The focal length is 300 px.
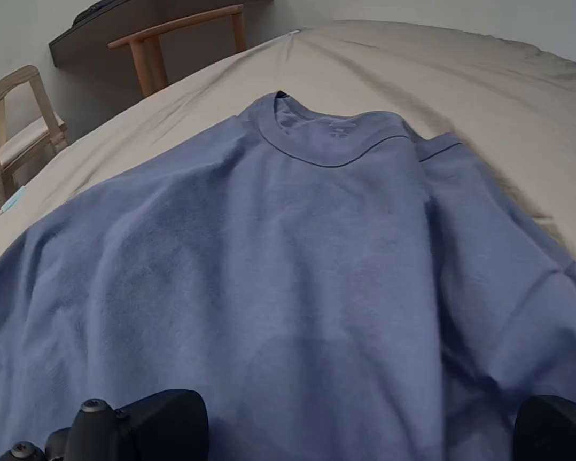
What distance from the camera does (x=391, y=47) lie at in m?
0.60

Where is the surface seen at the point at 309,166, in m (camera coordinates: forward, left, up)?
(0.199, -0.013, 0.042)

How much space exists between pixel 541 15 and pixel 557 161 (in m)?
0.93

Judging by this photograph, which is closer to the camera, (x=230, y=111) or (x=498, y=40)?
(x=230, y=111)

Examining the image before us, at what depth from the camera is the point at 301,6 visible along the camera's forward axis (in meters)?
1.04

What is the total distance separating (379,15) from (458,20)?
292 mm

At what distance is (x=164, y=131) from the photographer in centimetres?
33.6

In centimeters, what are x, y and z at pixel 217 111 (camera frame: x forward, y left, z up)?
(35.8, 9.1, 14.5)

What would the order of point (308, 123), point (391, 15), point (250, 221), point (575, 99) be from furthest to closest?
point (391, 15)
point (575, 99)
point (308, 123)
point (250, 221)

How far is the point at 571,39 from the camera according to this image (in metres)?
0.58

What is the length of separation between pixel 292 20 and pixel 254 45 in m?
0.23

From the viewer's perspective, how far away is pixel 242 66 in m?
0.53

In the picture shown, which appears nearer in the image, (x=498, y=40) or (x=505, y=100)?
(x=505, y=100)

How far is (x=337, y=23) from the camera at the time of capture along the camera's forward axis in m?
1.02

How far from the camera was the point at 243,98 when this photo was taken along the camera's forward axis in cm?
38.2

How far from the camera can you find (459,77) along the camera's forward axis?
16.73 inches

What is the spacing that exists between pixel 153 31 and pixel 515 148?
915 mm

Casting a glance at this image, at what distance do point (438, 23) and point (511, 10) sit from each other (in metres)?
0.27

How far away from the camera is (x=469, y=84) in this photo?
0.39 meters

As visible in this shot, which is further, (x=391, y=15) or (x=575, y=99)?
(x=391, y=15)

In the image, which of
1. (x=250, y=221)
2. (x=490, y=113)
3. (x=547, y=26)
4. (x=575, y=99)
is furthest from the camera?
(x=547, y=26)

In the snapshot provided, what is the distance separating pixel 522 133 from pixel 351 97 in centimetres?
21.0

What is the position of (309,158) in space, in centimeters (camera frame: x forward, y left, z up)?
(20.4, -1.4, 4.9)
